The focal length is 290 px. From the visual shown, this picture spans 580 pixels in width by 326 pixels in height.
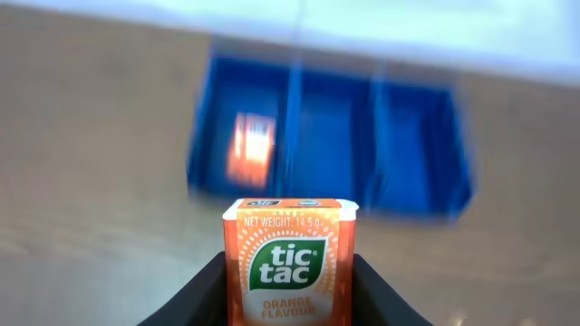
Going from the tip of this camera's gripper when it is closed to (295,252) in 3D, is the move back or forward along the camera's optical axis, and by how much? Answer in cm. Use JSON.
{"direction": "back", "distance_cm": 1.9}

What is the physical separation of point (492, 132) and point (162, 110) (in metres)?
0.481

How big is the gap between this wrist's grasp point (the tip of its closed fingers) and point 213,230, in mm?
247

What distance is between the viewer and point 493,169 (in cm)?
41.7

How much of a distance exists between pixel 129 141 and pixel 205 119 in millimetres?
112

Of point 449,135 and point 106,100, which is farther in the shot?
point 106,100

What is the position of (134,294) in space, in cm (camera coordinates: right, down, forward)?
(-14.8, 13.1, 29.1)

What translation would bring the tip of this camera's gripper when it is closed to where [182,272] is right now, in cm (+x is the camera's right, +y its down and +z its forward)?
(-10.5, 7.7, 20.9)

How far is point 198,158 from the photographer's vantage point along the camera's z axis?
1.000ft

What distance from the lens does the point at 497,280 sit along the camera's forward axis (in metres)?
0.350

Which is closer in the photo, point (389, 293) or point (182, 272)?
point (389, 293)

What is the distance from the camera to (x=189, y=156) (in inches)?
11.60

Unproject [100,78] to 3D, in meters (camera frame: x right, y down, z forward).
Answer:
(-0.243, -0.113, 0.386)

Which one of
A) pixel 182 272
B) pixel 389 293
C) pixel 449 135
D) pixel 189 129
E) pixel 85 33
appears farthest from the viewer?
pixel 85 33

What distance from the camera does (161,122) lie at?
37.2 centimetres

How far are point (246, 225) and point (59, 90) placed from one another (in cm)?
41.7

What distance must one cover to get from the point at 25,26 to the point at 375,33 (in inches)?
19.73

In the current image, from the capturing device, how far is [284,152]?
0.291 m

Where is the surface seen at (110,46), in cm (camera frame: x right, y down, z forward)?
(-24.4, -16.5, 40.9)

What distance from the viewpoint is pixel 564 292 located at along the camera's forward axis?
35.6 centimetres

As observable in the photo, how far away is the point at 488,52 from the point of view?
47.9cm

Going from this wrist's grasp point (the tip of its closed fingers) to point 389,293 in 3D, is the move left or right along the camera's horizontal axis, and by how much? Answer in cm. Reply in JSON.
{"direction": "right", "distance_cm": 2.4}

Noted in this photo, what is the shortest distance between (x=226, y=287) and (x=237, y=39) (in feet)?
1.418

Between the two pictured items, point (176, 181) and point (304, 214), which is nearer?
point (304, 214)

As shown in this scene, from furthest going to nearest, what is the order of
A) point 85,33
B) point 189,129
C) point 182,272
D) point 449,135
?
1. point 85,33
2. point 189,129
3. point 449,135
4. point 182,272

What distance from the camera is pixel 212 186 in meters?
0.333

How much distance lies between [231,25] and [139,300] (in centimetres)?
38.9
